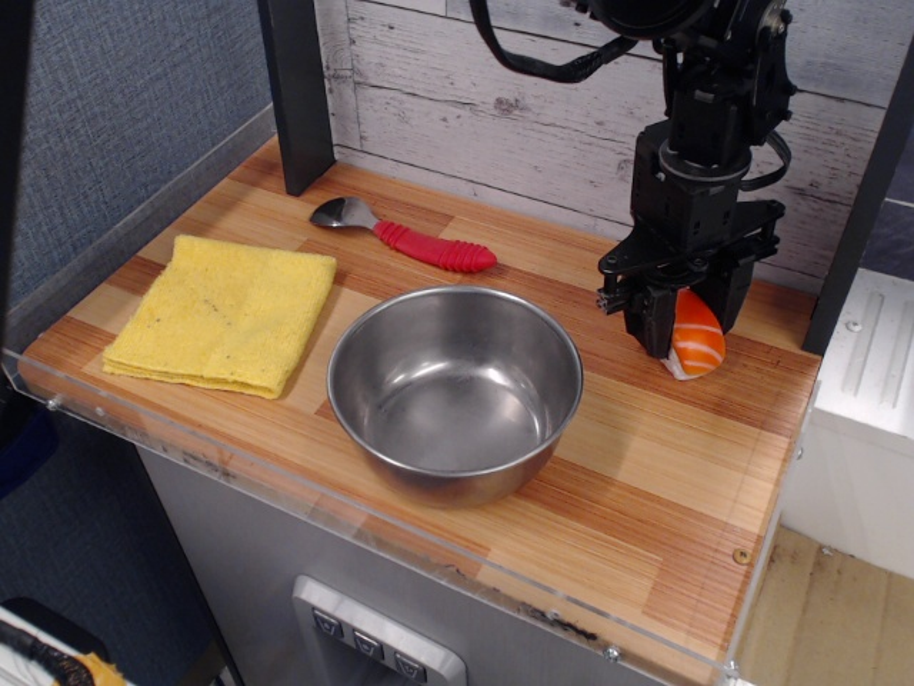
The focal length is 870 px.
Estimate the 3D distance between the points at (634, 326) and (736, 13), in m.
0.18
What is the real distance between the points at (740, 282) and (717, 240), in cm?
3.4
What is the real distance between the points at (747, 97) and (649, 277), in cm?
9.4
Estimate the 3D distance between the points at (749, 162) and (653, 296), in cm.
7.5
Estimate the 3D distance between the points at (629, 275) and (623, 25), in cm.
16.3
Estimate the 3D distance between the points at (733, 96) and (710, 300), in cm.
13.3
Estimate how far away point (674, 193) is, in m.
0.40
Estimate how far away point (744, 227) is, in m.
0.42
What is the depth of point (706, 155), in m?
0.38
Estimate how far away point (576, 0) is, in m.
0.31
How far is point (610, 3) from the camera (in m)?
0.29
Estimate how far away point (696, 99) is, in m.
0.36
